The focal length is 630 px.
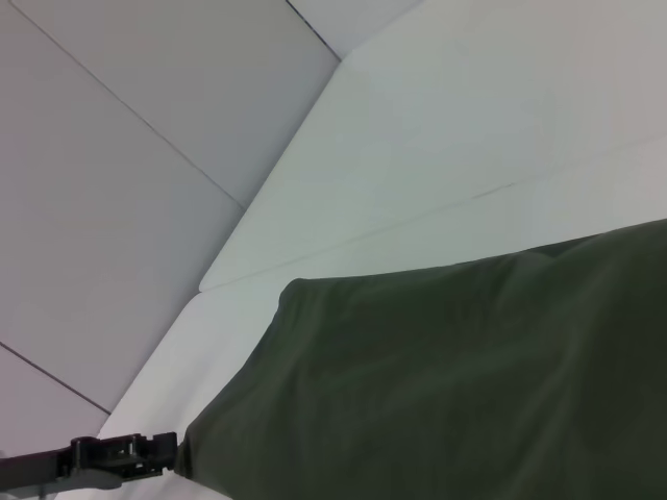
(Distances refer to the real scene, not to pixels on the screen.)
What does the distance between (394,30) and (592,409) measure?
954 mm

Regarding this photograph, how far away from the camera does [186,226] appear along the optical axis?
1019mm

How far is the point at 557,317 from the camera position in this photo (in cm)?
35.9

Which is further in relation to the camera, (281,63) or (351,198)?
(281,63)

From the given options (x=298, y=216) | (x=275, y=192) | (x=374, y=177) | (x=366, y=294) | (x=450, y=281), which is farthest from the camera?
(x=275, y=192)

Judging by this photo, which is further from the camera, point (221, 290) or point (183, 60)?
point (183, 60)

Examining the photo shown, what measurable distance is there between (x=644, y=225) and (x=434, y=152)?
0.317 m

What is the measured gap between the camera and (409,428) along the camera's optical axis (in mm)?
392

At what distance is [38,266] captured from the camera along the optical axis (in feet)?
2.859

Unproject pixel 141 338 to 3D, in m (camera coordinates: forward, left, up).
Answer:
(0.939, 0.293, -0.128)

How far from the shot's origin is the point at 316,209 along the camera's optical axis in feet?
2.677

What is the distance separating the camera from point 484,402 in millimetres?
358

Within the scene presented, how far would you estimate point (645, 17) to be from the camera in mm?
518

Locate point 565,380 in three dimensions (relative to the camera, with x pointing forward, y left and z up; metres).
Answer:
(0.324, -0.115, -0.066)

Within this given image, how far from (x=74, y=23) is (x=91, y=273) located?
385mm

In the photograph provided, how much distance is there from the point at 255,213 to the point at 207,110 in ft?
0.684

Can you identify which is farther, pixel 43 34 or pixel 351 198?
pixel 43 34

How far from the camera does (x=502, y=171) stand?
0.523 meters

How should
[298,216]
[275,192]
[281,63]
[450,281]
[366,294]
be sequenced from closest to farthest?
[450,281] → [366,294] → [298,216] → [275,192] → [281,63]

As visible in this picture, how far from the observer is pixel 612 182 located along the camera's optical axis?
0.410m

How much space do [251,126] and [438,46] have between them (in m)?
0.392

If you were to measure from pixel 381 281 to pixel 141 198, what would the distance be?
1.847ft

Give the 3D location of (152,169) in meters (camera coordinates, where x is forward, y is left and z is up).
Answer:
(1.003, 0.296, 0.131)
